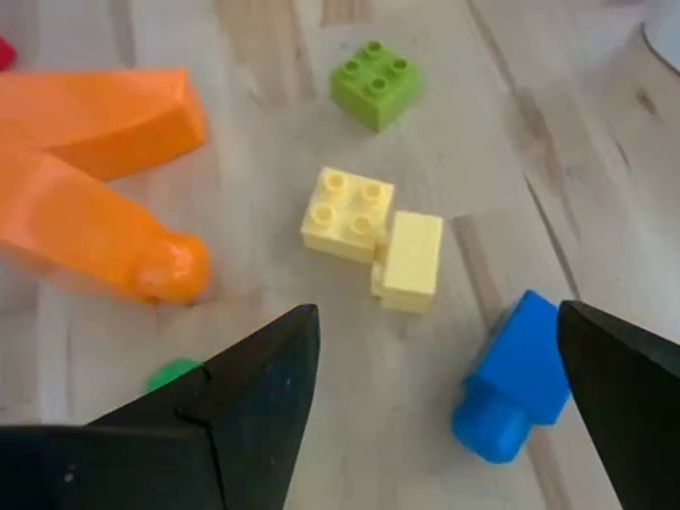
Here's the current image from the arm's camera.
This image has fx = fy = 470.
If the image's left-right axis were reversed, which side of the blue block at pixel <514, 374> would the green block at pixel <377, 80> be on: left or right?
right
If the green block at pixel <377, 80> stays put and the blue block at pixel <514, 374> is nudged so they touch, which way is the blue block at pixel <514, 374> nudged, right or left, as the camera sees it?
left
